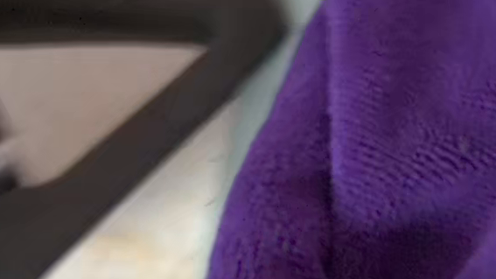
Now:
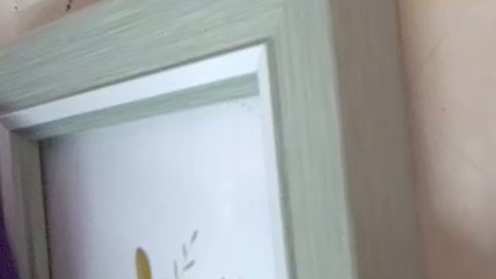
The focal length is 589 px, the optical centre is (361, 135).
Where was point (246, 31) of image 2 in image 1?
out of view
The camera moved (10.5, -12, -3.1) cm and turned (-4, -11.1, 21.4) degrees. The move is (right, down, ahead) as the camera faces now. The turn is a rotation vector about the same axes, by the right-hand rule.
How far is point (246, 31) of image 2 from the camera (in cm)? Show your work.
In image 1: out of view, so can't triangulate
Depth by eye ≈ 10.9 cm
